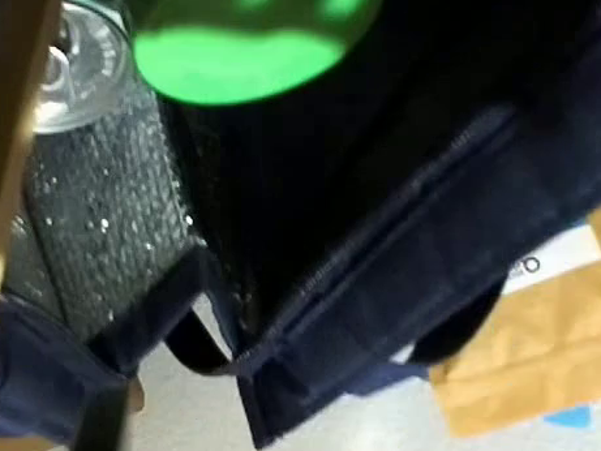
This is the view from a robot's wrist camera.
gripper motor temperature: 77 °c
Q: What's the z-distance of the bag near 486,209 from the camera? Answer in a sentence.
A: In this image, the depth of the bag near 486,209 is roughly 23.5cm.
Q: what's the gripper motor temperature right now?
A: the gripper motor is at 77 °c.
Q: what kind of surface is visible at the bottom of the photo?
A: it's a pale, whitish surface.
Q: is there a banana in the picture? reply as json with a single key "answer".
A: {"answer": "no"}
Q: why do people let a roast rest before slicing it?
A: resting helps the meat hold on to its juices when it's cut.
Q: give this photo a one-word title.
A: clutter
